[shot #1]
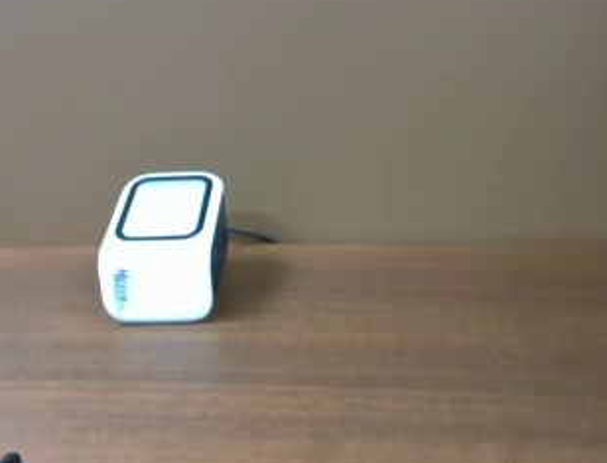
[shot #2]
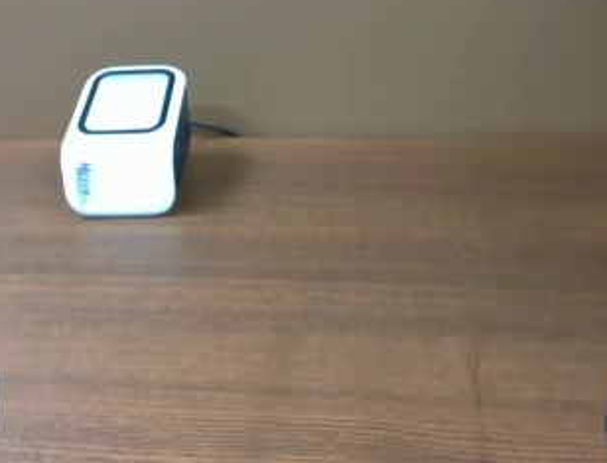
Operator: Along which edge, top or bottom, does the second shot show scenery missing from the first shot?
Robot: Bottom.
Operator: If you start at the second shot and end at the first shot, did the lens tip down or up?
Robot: Up.
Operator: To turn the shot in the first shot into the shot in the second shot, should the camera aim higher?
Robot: No.
